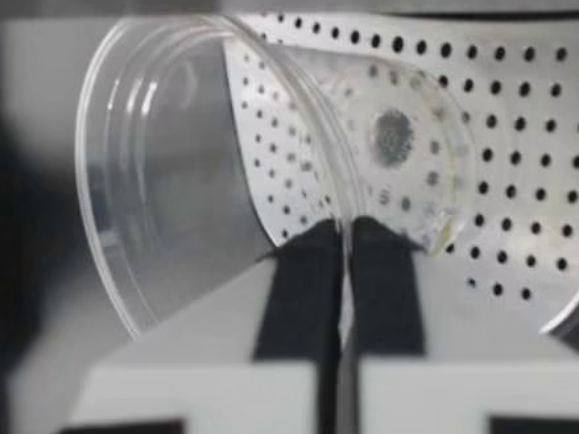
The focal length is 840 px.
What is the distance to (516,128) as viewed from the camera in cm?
21.7

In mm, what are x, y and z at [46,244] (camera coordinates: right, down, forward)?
(-148, 17, 523)

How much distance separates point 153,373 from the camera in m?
0.072

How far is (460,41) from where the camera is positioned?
0.743 ft

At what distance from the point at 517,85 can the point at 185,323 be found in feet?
0.510

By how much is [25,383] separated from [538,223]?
446mm

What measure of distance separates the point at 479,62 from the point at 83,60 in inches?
11.54

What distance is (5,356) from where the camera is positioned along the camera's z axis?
23.55 inches

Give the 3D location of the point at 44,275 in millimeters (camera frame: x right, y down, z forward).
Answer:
(-153, 36, 531)

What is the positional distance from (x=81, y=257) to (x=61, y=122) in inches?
3.11

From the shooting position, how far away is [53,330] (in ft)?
1.735

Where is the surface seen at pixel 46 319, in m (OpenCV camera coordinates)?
(-0.152, 0.065, 0.535)

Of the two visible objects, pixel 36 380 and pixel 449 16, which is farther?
pixel 36 380

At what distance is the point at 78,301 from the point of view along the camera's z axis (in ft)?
1.625

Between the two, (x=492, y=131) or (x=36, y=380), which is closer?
(x=492, y=131)

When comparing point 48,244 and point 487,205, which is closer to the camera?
point 487,205

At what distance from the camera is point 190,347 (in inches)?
3.01

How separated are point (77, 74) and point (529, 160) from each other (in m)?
0.318

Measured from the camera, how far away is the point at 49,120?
50.3 centimetres

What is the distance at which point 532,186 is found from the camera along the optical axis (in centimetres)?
21.5

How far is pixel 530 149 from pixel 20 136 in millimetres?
401
